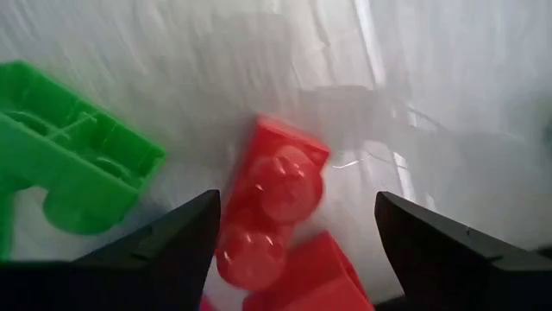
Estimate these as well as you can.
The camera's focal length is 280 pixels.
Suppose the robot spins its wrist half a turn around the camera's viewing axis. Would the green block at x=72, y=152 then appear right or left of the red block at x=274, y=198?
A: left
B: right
B
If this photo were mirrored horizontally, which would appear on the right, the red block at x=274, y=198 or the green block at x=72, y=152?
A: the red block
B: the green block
B
